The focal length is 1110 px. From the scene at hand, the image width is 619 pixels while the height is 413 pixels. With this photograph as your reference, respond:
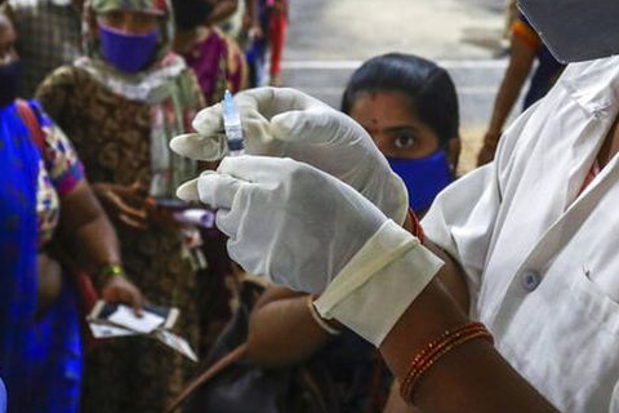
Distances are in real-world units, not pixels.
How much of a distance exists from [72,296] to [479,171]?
1.78 m

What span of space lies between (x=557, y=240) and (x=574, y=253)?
0.04m

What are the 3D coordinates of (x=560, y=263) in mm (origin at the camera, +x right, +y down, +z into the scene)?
(272, 60, 1249)

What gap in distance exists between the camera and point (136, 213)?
3300 mm

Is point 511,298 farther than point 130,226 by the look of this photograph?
No

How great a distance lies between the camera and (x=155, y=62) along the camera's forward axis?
136 inches

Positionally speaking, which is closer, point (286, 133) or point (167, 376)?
point (286, 133)

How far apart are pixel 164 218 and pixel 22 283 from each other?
610mm

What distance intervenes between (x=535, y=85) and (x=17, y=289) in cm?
287

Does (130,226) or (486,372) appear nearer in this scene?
(486,372)

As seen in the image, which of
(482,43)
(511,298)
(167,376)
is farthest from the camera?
(482,43)

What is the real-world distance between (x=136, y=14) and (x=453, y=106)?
1.17 metres

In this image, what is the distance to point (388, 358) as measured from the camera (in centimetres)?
112

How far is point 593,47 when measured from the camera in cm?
131

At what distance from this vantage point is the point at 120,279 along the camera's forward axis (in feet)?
9.90

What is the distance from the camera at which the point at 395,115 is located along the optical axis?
8.28 ft

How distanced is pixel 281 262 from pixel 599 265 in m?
0.33

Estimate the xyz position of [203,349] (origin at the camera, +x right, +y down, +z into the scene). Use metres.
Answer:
(-0.35, 0.46, 3.63)

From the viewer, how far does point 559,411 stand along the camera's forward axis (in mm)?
1089

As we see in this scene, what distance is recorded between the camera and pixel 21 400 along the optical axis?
2.93 meters

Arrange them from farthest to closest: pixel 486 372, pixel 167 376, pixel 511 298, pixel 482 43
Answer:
pixel 482 43, pixel 167 376, pixel 511 298, pixel 486 372

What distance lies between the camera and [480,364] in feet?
3.48

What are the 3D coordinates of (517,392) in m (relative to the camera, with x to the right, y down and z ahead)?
(0.19, 0.17, 1.05)
